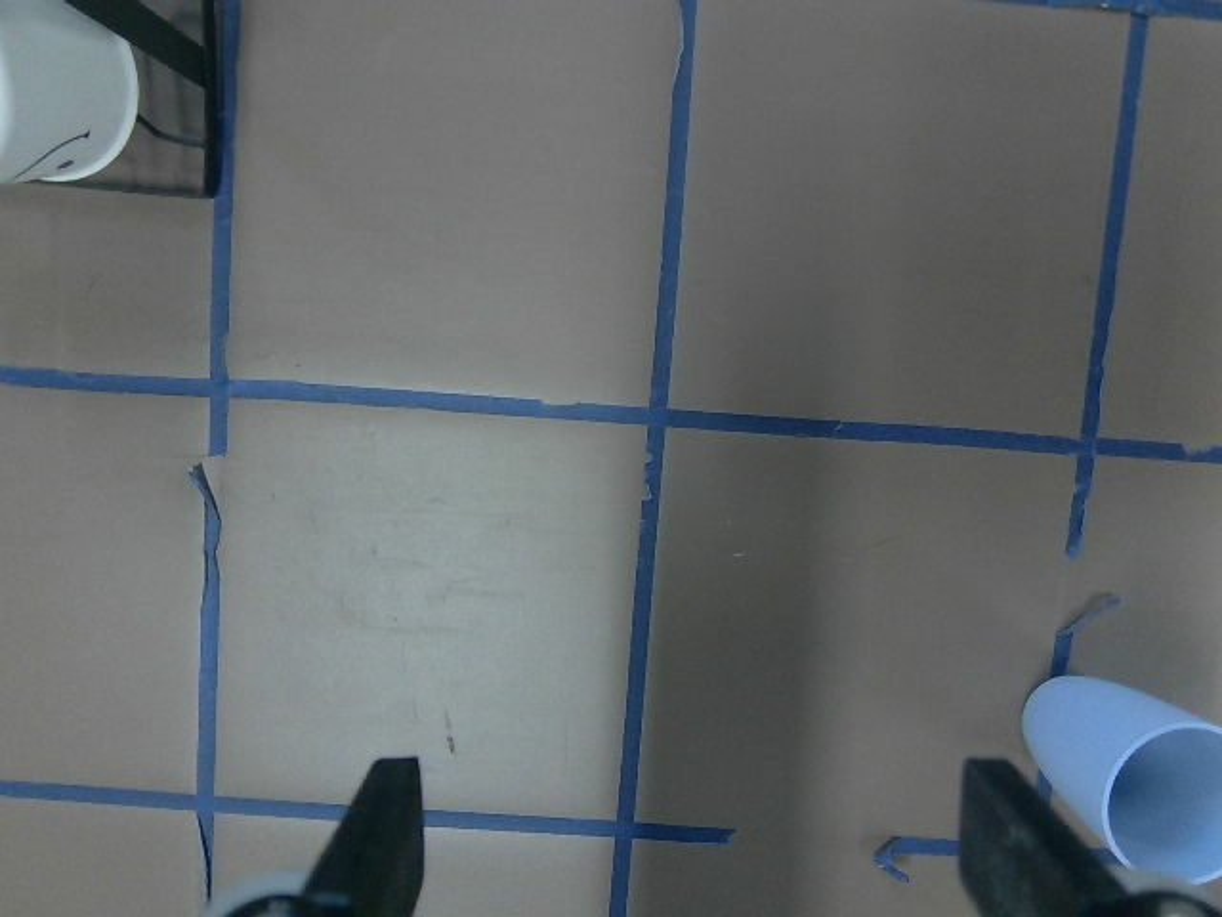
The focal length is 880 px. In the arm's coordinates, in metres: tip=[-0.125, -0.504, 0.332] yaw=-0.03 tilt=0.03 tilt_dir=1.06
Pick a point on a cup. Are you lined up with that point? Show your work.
Cup: pixel (1142, 816)
Going straight down, the gripper lands at: (632, 514)
Error right in the image ≈ 0.263 m
Error up in the image ≈ -0.154 m
Image right, in the arm's axes = (cos(yaw), sin(yaw)) = (cos(-0.03), sin(-0.03)) = (1.000, -0.030)
Image up, in the arm's axes = (-sin(yaw), cos(yaw)) = (0.030, 1.000)
Move = error right × image right + error up × image up = 0.263 × (1.000, -0.030) + (-0.154) × (0.030, 1.000) = (0.258, -0.162) m
New position = tip + move = (-0.125, -0.504) + (0.258, -0.162) = (0.133, -0.666) m
Length of the move = √(0.258² + (-0.162)²) = 0.305 m
Lined up (within 0.02 m)? 0.305 ≥ 0.02, so no
